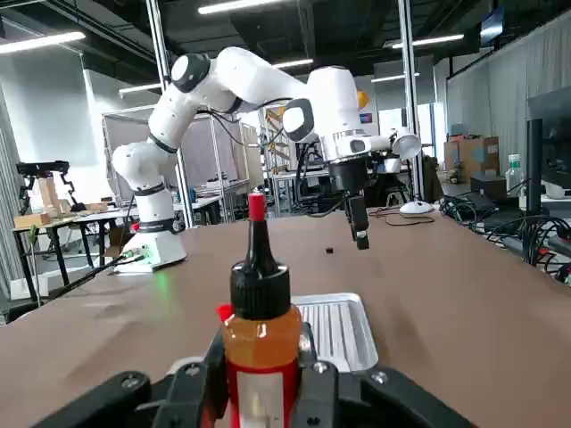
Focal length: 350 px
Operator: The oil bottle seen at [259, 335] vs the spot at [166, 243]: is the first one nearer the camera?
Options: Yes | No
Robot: Yes
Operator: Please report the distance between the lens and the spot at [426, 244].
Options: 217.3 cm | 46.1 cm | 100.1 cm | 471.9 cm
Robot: 100.1 cm
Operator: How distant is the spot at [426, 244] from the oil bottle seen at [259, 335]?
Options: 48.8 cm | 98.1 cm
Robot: 98.1 cm
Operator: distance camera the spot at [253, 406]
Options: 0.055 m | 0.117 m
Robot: 0.117 m
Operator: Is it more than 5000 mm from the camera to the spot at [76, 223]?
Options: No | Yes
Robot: No
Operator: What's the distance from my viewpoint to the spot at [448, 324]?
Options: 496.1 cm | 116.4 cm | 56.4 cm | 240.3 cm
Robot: 56.4 cm
